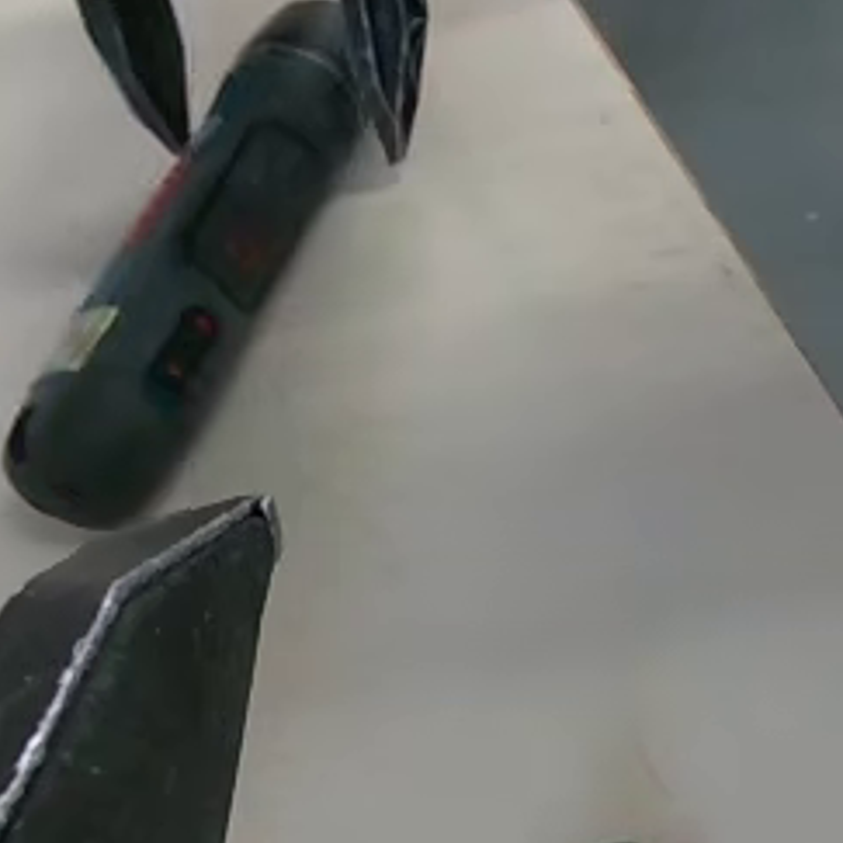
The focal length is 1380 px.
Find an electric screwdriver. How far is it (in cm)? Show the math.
Pixel: (105, 424)
Opposite edges: (133, 225), (262, 300)
Size in the image = sqrt((262 - 133)^2 + (300 - 225)^2) = 149 px
Physical size ≈ 3.4 cm
Distance = focal length * physical size / size in the image = 1380 * 3.4 / 149 = 31.5 cm
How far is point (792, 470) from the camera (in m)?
0.30
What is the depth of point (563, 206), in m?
0.37
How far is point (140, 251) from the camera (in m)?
0.32
